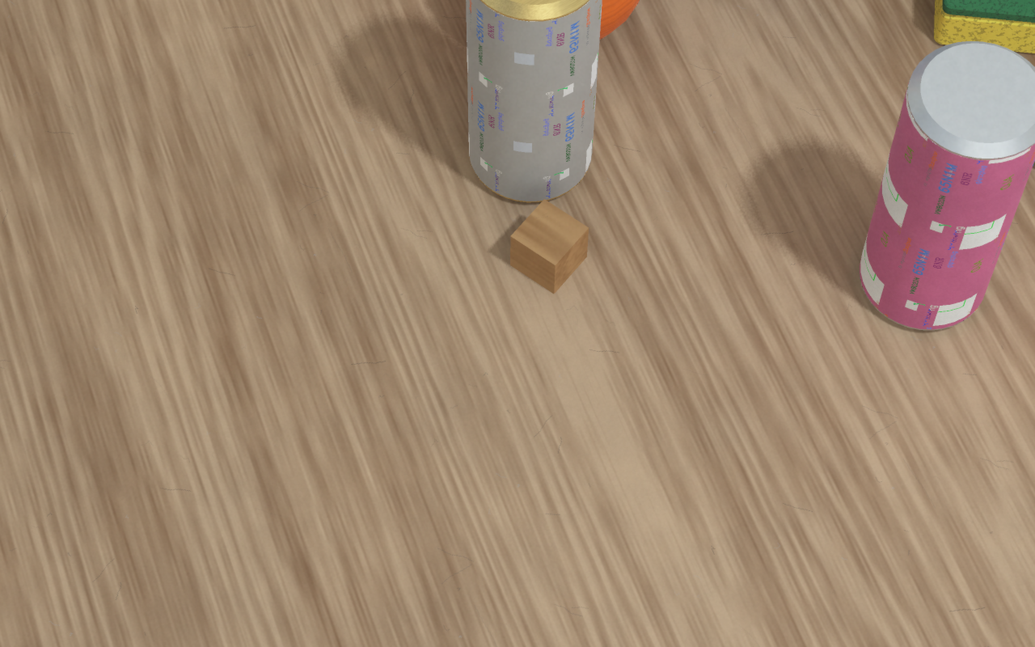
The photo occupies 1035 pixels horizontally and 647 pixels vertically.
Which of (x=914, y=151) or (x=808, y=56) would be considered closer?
(x=914, y=151)

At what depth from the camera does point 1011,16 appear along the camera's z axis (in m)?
0.965

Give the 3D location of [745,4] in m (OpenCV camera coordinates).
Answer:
(0.103, -0.144, 1.001)

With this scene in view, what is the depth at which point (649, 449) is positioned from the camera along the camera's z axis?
2.916 feet

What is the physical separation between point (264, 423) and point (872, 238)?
0.256 meters

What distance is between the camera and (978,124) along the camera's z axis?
0.806m

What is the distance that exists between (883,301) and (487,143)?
0.175m

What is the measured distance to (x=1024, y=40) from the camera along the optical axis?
38.54 inches

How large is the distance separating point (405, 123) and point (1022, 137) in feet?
0.932

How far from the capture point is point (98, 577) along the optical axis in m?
0.860

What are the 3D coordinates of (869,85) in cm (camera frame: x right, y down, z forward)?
(15.6, -10.5, 97.9)

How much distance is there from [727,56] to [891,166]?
0.512 feet

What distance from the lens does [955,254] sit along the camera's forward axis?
860mm

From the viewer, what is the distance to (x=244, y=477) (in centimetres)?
88.1

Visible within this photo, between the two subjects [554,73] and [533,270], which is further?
[533,270]

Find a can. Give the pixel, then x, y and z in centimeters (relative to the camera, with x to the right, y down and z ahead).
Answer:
(950,184), at (16.0, -5.1, 82.1)

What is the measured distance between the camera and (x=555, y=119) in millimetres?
892

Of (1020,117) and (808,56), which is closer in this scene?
(1020,117)
